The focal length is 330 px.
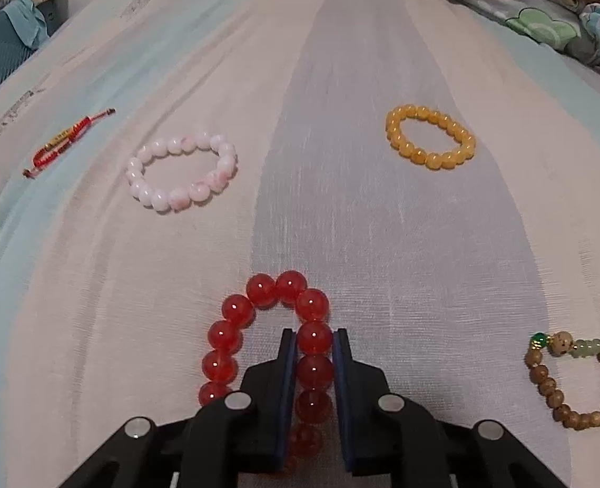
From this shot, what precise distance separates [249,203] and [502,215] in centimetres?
14.5

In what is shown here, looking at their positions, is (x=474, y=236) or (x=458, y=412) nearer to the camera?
(x=458, y=412)

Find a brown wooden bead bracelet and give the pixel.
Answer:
(572,381)

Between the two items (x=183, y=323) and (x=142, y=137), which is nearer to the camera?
(x=183, y=323)

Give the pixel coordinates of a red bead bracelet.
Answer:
(267, 333)

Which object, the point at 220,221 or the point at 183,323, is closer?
the point at 183,323

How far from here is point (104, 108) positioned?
277mm

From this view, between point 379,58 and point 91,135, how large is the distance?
290mm

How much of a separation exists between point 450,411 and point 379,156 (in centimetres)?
14.9

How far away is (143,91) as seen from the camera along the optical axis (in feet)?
0.928

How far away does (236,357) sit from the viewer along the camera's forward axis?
12.8 cm

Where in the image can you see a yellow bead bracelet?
(430, 139)

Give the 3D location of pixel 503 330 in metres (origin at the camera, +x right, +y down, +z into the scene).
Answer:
(0.094, 0.039, 0.125)

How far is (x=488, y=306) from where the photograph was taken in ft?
0.434

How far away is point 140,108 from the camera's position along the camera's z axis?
25.8 cm

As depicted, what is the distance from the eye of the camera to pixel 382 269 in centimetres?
14.8

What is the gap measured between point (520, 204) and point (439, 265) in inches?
3.06

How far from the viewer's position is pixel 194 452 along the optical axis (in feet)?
0.175

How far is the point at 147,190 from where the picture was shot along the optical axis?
0.179m

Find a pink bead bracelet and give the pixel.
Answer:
(183, 176)

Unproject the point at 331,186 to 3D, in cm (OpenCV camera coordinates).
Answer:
(1.7, -3.2, 17.9)
